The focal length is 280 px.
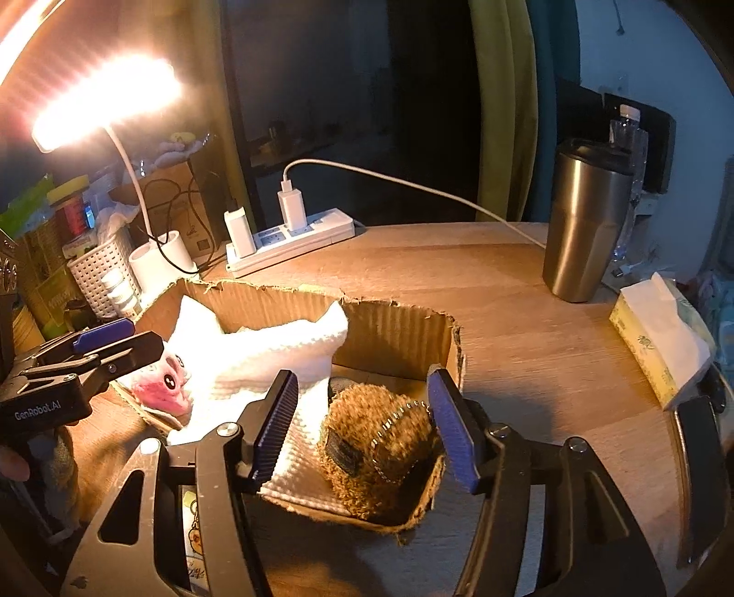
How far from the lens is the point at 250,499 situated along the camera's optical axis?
14.3cm

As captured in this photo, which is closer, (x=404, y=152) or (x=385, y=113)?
(x=385, y=113)

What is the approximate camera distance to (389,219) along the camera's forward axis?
796mm

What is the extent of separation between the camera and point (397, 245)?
381mm

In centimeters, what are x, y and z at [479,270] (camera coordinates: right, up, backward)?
(13.8, 3.5, -31.5)

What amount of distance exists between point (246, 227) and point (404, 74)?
624 millimetres

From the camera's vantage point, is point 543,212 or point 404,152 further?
point 543,212

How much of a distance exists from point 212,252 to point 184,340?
25.5cm

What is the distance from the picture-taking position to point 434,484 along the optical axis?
0.301ft

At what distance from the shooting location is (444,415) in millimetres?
96

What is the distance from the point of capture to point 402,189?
75.1 centimetres

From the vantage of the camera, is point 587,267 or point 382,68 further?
point 382,68

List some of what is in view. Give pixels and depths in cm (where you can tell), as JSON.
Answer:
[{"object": "tissue pack", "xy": [656, 349]}, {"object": "torn cardboard box", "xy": [390, 317], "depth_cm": 18.1}, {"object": "steel tumbler", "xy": [587, 221], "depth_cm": 19.1}, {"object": "brown fuzzy zip pouch", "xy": [372, 441], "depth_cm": 11.2}]

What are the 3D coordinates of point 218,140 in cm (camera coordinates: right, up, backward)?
(-26.2, 28.8, -40.1)

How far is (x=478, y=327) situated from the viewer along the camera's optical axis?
9.68 inches

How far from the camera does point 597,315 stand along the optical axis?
0.746 feet

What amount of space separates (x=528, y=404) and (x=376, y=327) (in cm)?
13.0

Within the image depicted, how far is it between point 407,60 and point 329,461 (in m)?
0.85
